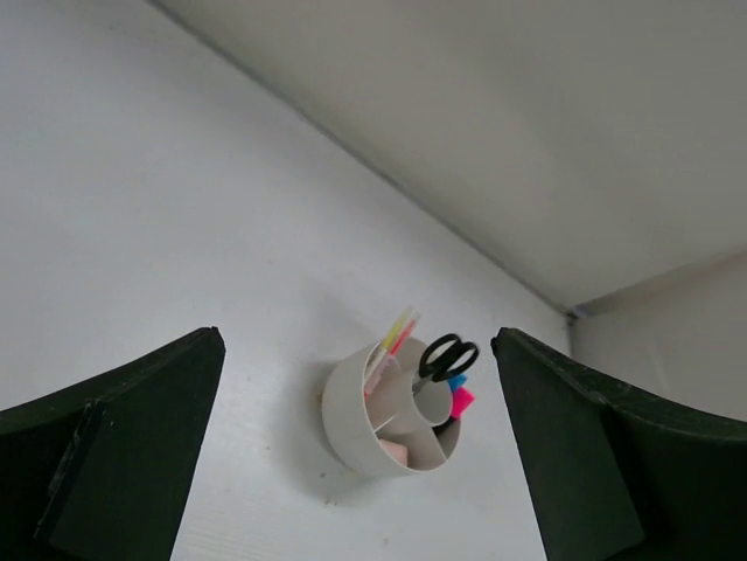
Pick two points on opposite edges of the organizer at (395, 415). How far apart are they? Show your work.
Actual span ≈ 14.0 cm
Edges: (325, 431), (450, 391)
Span in pixels = sqrt((450 - 325)^2 + (431 - 391)^2) = 131 px
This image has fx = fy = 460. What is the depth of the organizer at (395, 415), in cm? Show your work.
Depth = focal length * actual span / span in pixels = 460 * 14.0 / 131 = 49.2 cm
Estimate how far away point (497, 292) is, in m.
0.878
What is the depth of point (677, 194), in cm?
76.5
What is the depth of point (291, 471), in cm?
46.6
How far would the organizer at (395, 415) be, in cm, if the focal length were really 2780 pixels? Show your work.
Depth = focal length * actual span / span in pixels = 2780 * 14.0 / 131 = 297.1 cm
